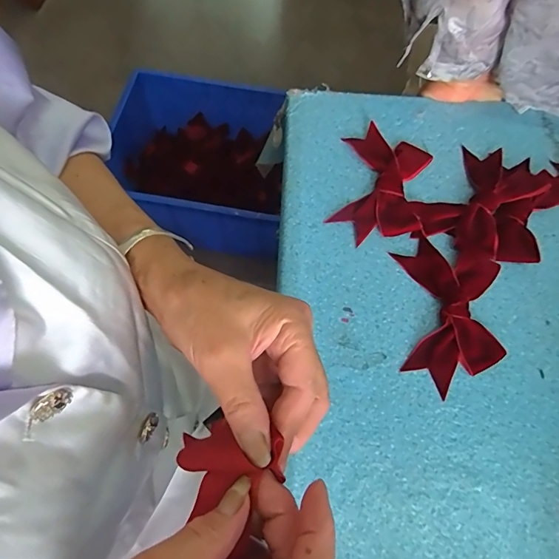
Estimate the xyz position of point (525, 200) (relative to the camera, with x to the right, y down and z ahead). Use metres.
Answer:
(0.248, -0.079, 0.425)

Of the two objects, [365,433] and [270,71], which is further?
[270,71]

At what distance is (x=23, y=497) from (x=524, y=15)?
51.9 cm

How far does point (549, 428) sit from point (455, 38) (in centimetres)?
37.2

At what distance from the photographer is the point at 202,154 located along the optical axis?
1310 mm

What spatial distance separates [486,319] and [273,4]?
1937 millimetres

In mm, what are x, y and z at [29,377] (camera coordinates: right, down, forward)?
(-117, 46, 196)

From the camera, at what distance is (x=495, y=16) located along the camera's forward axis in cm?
39.4

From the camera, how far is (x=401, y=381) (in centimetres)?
36.5

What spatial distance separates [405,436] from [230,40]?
1.961 m

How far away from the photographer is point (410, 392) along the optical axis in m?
0.362

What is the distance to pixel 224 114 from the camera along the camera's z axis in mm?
1274

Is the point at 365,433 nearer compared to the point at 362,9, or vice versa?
the point at 365,433

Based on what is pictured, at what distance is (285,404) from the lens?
22.8 centimetres

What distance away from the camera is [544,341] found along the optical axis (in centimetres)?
38.3

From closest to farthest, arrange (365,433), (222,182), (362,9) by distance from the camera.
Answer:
1. (365,433)
2. (222,182)
3. (362,9)

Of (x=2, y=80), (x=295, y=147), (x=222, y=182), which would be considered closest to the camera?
(x=2, y=80)

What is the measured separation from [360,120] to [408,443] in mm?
348

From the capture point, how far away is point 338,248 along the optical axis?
0.418 meters

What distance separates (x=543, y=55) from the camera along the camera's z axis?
1.336ft

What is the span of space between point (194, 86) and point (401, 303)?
1062 mm

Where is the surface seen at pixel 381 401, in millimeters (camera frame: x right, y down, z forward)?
(87, 104, 359)

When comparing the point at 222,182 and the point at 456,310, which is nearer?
the point at 456,310
